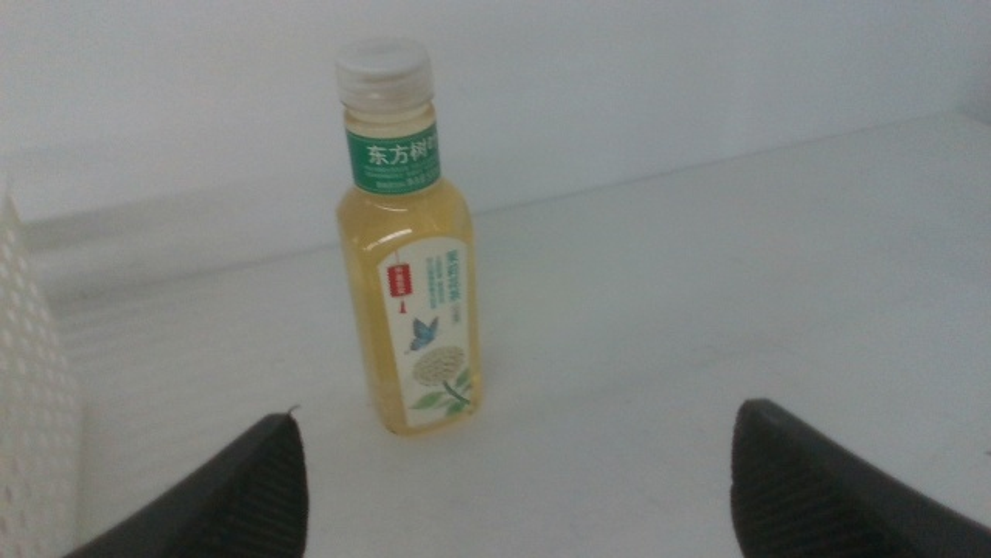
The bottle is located 8.4 inches from the end effector's fingertips.
